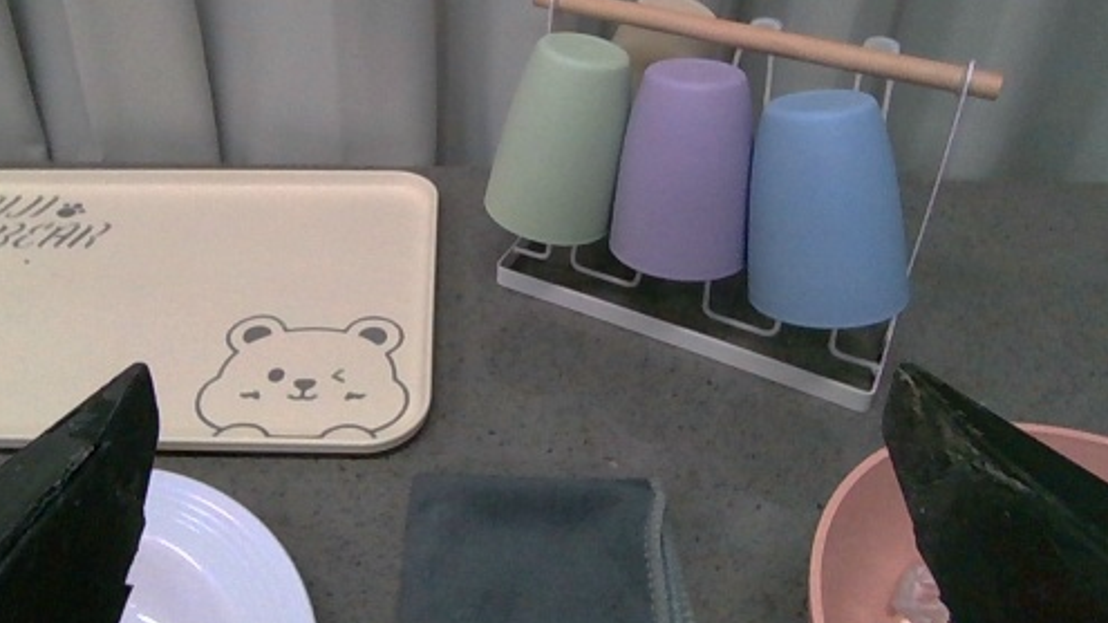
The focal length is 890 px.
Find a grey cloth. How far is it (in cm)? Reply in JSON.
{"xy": [531, 592], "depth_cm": 37.3}
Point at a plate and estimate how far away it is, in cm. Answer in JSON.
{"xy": [218, 615], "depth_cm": 35.7}
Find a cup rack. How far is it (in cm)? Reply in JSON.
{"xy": [692, 330], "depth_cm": 51.6}
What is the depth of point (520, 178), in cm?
51.5
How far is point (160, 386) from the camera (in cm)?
49.9
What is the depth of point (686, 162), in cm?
46.2
